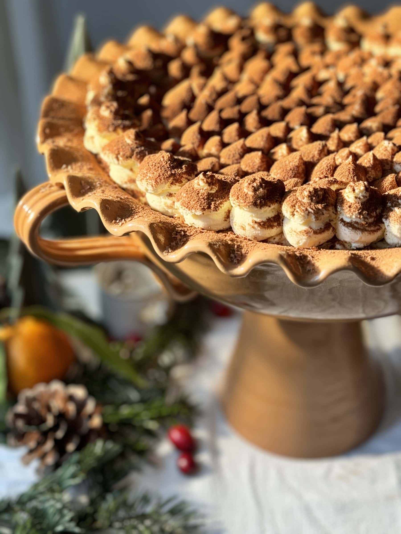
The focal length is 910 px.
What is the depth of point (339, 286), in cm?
47.5
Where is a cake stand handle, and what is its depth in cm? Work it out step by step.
Pixel: (81, 245)
Edge pixels: (15, 210), (195, 295)
Size in pixels = sqrt((195 - 15)^2 + (295 - 210)^2) = 199 px
Real size ≈ 11.9 cm
Depth = focal length * real size / size in pixels = 910 * 11.9 / 199 = 54.4 cm
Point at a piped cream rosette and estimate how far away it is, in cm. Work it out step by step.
Pixel: (257, 207)
Edge pixels: (254, 240), (260, 172)
Size in pixels = sqrt((260 - 254)^2 + (240 - 172)^2) = 68 px
Real size ≈ 3.6 cm
Depth = focal length * real size / size in pixels = 910 * 3.6 / 68 = 48.2 cm
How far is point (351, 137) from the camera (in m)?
0.533
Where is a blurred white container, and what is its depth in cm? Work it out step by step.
Pixel: (131, 298)
Edge pixels: (107, 263), (150, 327)
Size in pixels = sqrt((150 - 107)^2 + (327 - 263)^2) = 77 px
Real size ≈ 6.2 cm
Depth = focal length * real size / size in pixels = 910 * 6.2 / 77 = 73.3 cm
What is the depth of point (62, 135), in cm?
55.1
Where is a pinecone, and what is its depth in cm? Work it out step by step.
Pixel: (53, 422)
Edge pixels: (8, 434), (100, 408)
Size in pixels = sqrt((100 - 8)^2 + (434 - 408)^2) = 96 px
Real size ≈ 6.5 cm
Depth = focal length * real size / size in pixels = 910 * 6.5 / 96 = 61.6 cm
